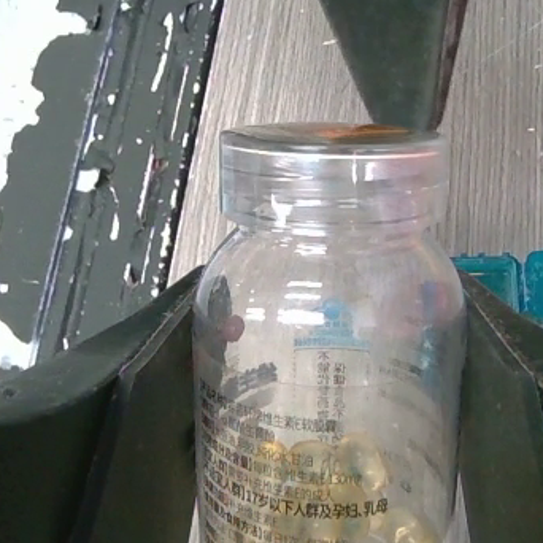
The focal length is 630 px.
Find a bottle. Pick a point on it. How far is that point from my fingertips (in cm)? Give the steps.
Where the fingertips would meet: pixel (330, 282), depth ≈ 14.9 cm
Bottle: pixel (332, 323), depth ≈ 9.4 cm
Ahead = object depth − fingertip depth = 9.4 − 14.9 = -5.5 cm
Right of the fingertips ≈ 0.1 cm
Down from the fingertips ≈ 0.0 cm
Distance = √(ahead² + right² + down²) = √((-5.5)² + 0.1² + 0.0²) = 5.5 cm
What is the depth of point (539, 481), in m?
0.075
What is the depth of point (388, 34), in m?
0.129
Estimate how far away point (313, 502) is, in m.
0.096
